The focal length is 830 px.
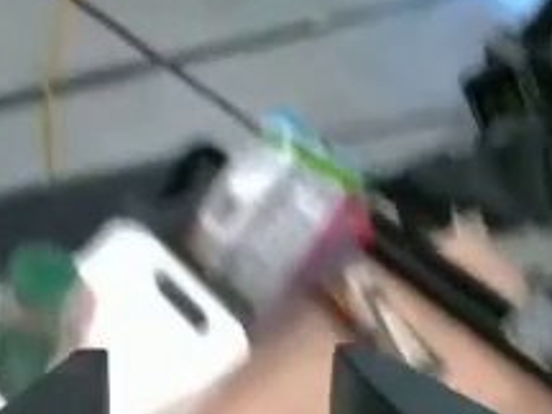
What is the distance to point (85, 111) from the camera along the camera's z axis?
2.556 metres

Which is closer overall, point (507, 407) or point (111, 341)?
point (111, 341)

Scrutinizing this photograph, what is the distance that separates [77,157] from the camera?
7.652 ft

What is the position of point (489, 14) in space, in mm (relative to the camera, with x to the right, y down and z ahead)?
(1261, -1175, 5359)

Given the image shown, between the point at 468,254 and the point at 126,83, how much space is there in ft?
6.618

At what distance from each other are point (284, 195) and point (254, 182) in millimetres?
28

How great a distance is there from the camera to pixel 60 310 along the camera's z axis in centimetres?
48.2

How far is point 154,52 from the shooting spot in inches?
121.29

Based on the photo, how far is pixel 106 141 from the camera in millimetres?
2471

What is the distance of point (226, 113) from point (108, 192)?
1701 mm

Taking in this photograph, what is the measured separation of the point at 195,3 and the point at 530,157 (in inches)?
128.87

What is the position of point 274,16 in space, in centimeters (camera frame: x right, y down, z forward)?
(-2.6, -87.8, 390.0)

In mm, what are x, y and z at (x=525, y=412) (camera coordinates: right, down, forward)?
(221, 188, 794)

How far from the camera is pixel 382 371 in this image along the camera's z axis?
0.097 m

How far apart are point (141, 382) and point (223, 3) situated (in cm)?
333.3

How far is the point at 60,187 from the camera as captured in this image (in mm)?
1216

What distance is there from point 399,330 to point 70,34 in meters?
2.423

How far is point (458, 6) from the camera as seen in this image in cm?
524.1

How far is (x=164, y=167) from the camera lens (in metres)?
1.393
